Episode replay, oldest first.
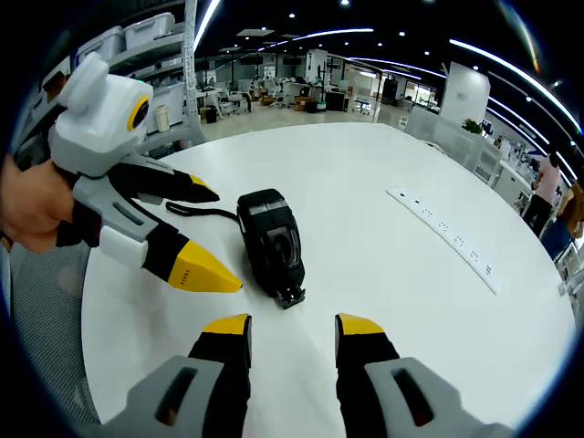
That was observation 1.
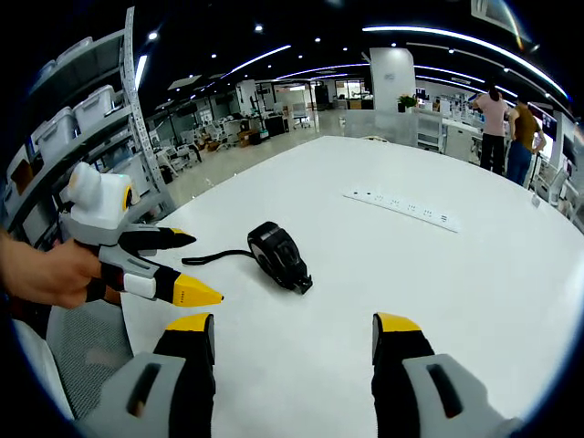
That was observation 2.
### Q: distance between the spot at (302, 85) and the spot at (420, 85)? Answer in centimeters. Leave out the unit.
377.4

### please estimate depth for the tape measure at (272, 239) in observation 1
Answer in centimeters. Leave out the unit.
15.8

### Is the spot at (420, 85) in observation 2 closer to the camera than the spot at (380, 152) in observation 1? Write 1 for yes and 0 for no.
0

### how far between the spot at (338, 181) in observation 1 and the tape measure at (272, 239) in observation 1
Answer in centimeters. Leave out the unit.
24.6

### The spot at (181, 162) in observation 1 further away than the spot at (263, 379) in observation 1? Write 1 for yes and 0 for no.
1

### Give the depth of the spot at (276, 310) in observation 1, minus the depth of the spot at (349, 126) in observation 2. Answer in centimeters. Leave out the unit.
-84.3

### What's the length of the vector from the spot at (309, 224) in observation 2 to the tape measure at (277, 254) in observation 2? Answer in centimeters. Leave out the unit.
16.3

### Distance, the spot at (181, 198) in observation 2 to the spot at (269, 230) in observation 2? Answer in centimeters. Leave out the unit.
310.6

